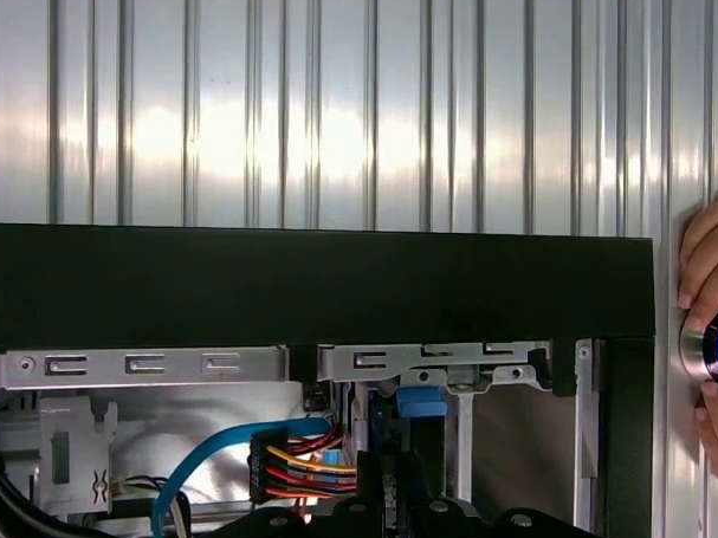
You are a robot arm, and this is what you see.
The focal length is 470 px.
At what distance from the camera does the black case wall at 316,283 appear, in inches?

That's 5.7 inches.

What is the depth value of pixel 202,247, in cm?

Maybe 13.9 centimetres.

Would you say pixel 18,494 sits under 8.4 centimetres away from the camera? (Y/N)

N.

